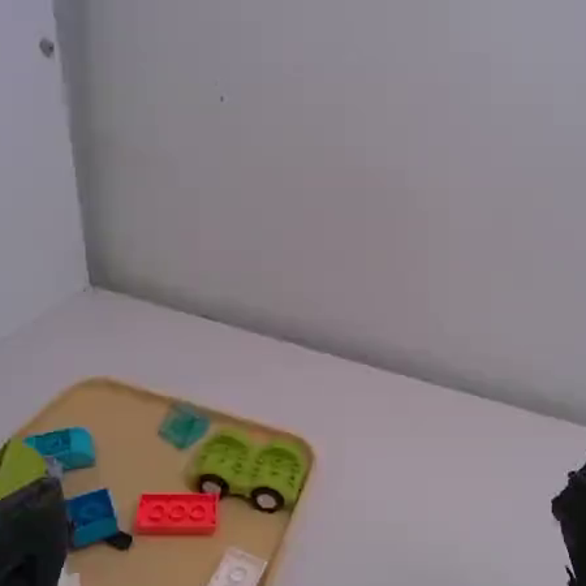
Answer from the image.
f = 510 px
The gripper needs to line up with the teal-blue block located at 70,446; what side-to-side move does that take? Report lengths in meters.
=> 0.215 m to the left
Advance the TCP 0.62 m along its approach direction: would it remain short of the teal-blue block located at 70,446?
=> no
